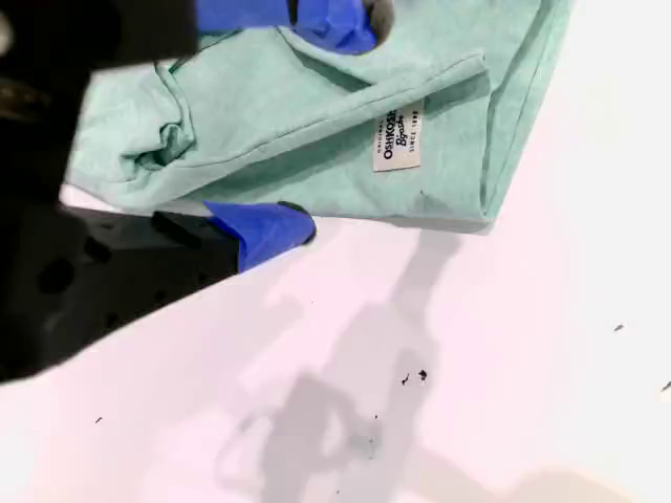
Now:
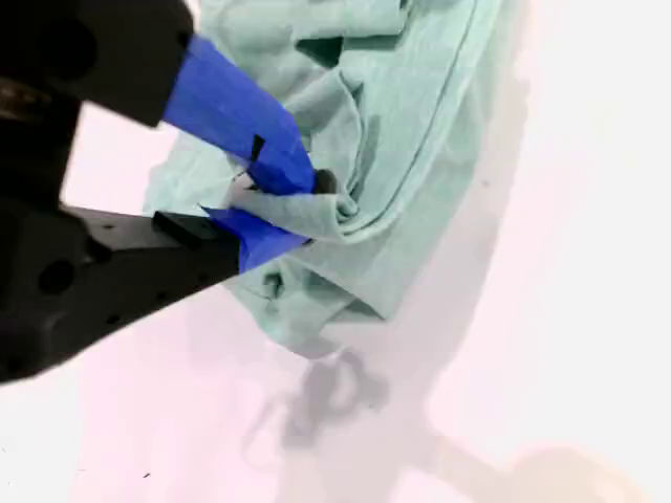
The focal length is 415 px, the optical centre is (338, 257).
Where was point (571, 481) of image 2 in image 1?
[453, 365]
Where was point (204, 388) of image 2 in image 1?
[141, 365]
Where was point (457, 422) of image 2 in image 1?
[359, 337]
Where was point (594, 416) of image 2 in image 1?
[467, 299]
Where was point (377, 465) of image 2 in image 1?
[293, 400]
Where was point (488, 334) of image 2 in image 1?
[380, 249]
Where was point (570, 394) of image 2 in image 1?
[447, 285]
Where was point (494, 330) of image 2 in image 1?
[385, 244]
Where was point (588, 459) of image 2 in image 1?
[465, 340]
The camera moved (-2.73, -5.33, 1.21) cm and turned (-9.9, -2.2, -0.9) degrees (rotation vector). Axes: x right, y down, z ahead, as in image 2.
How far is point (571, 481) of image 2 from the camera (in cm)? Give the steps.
Match in image 1: (453, 365)
Lens distortion: small
Corrected for the turn = (453, 365) rotated by (9.9, 2.2, 0.9) degrees = (466, 294)
Parallax in y = 294 − 481 = -187 px
Pixels from centre = 294 − 257 = 37 px
Depth = (focal length × move down − pixels from centre × move ahead) / parallax = (415 × (-5.33) − 37 × 1.21) / (-187) = (-2211.95 − 44.77) / (-187) = -2256.72 / (-187) = 12.1 cm
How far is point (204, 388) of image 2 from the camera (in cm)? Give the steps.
Match in image 1: (141, 365)
Lens distortion: small
Corrected for the turn = (141, 365) rotated by (9.9, 2.2, 0.9) degrees = (164, 287)
Parallax in y = 287 − 388 = -101 px
Pixels from centre = 287 − 257 = 30 px
Depth = (focal length × move down − pixels from centre × move ahead) / parallax = (415 × (-5.33) − 30 × 1.21) / (-101) = (-2211.95 − 36.3) / (-101) = -2248.25 / (-101) = 22.3 cm
